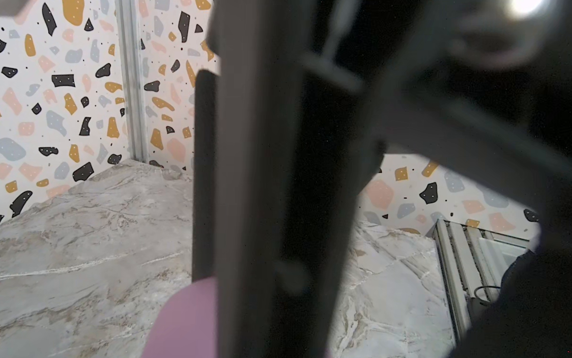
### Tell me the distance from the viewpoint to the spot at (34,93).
0.527 meters

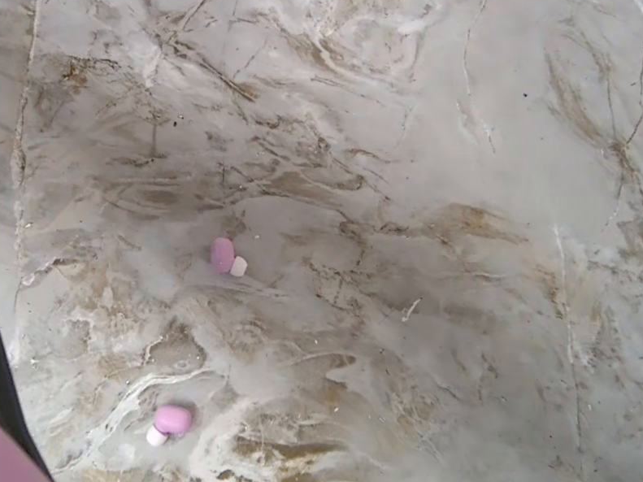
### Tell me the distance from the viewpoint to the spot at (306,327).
0.350 meters

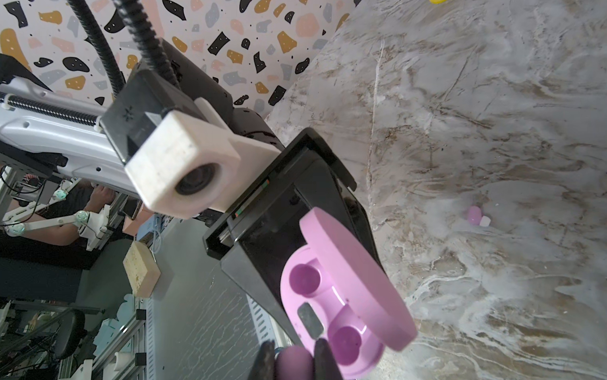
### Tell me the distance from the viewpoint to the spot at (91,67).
0.561 meters

